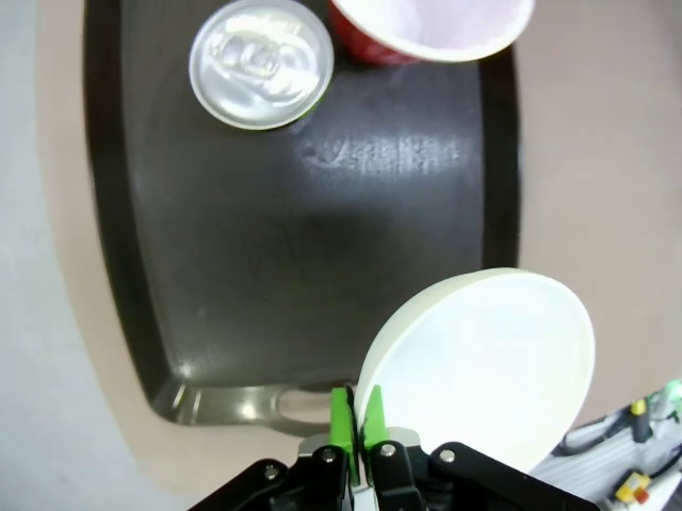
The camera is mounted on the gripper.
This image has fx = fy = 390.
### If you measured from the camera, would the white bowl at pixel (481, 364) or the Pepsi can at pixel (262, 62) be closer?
white bowl

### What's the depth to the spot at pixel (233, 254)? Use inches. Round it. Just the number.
10

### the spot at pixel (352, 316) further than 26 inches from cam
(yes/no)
no

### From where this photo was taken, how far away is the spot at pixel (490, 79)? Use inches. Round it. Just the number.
10

